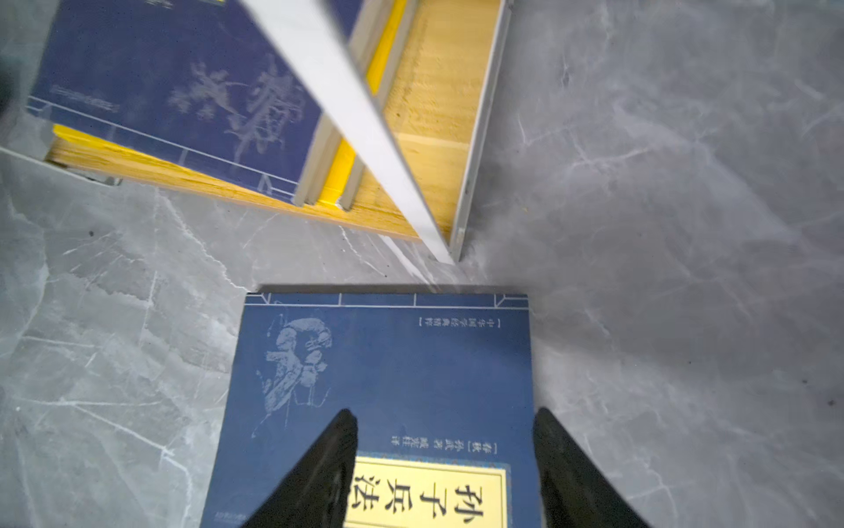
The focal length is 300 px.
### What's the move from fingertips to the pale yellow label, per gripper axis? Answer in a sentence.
Travel 1.7 cm left, 8.6 cm down and 2.4 cm forward.

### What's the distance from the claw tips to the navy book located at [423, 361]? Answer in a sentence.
The gap is 8.0 cm.

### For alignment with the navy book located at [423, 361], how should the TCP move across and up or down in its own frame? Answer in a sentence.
The alignment correction needed for the navy book located at [423, 361] in the tool frame is 0.8 cm left and 4.3 cm down.

